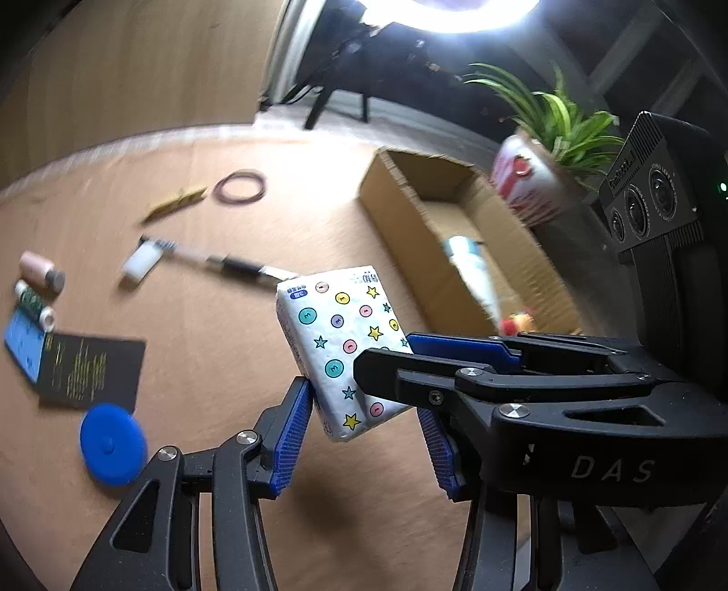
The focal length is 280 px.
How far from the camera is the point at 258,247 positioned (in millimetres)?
215

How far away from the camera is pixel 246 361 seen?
0.170 metres

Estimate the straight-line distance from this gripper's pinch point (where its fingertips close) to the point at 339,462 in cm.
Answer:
7.1

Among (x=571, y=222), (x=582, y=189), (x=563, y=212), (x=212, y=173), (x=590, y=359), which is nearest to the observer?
(x=590, y=359)

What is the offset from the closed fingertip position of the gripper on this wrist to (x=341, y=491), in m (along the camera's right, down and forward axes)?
(-0.015, 0.080, 0.019)

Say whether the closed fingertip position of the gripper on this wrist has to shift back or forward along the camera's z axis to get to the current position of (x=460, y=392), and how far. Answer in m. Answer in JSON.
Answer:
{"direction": "back", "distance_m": 0.055}

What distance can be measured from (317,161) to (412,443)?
316 millimetres

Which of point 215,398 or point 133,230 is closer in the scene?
point 215,398

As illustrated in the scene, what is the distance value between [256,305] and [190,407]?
8.6 centimetres

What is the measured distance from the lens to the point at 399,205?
234 millimetres

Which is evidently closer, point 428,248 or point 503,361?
point 503,361

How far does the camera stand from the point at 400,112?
508 mm

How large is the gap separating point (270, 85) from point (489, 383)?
523mm

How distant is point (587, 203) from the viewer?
1.099 meters

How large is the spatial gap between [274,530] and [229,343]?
0.124 metres

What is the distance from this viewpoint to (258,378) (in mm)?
168

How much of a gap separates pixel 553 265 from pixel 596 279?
0.284 metres

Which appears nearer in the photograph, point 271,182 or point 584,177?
point 271,182

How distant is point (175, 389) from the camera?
0.464 feet

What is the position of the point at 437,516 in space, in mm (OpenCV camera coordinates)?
(52, 151, 159)

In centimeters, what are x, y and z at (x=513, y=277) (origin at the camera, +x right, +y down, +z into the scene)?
(18.6, -4.1, 31.7)

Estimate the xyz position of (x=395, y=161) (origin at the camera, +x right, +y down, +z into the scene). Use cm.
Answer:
(3.2, -15.9, 26.8)

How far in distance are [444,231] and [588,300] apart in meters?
0.400

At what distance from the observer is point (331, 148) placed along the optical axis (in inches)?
13.08

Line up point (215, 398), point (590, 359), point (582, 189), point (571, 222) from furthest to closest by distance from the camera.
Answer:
point (571, 222)
point (582, 189)
point (215, 398)
point (590, 359)

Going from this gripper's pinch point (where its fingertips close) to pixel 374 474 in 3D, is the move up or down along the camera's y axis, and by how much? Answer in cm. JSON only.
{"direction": "down", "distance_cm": 7.5}

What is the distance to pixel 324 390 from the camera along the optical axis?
0.112 m
